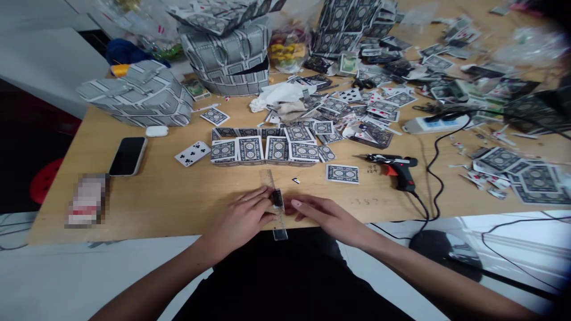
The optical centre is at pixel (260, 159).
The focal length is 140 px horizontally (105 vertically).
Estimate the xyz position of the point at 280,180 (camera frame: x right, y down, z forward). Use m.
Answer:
(0.050, 0.070, 0.350)

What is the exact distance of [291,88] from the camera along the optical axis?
410mm

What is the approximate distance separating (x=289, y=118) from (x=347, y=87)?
267 millimetres

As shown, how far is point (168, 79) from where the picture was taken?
35.5cm

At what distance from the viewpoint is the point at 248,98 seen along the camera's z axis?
1.501ft

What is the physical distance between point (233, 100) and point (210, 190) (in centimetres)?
37.9

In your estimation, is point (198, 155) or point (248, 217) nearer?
point (248, 217)

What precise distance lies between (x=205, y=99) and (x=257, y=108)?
0.187 metres

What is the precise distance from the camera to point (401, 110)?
418 mm

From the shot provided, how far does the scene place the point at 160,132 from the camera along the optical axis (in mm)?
413

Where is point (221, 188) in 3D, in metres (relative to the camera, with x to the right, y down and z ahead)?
(-0.098, 0.093, 0.346)

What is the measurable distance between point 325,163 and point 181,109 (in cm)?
43.4

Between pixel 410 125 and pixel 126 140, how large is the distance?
3.156ft

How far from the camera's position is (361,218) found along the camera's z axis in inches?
12.52

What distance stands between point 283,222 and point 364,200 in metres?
0.202

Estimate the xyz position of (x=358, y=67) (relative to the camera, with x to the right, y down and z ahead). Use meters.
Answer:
(0.341, -0.427, 0.486)

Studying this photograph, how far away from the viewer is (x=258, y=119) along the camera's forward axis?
17.34 inches

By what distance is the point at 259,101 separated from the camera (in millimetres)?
404

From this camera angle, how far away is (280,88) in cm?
41.5
